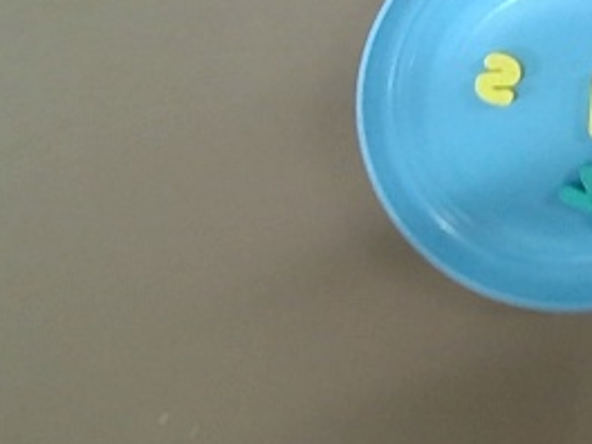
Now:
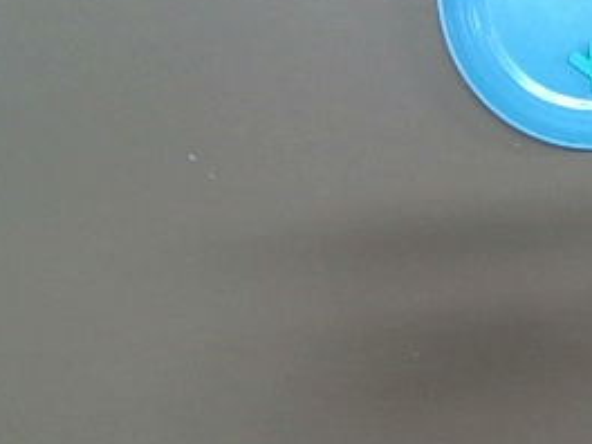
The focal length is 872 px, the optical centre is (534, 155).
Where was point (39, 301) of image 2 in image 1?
out of view
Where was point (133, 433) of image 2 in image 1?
out of view
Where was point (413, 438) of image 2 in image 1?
out of view
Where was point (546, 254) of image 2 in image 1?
out of view
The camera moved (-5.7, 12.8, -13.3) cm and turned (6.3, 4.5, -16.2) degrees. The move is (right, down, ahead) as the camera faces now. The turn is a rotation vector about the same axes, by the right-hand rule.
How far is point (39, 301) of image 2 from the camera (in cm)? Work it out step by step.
In image 1: out of view, so can't triangulate
Depth ~ 59.7 cm
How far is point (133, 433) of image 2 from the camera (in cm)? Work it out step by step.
In image 1: out of view, so can't triangulate
Depth ~ 61.2 cm
